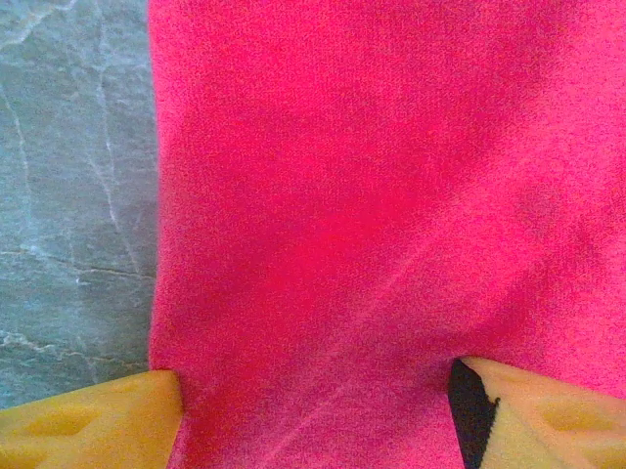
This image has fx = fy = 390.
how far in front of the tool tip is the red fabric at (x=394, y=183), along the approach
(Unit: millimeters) 9 millimeters in the pointing direction.
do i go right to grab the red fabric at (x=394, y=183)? Yes
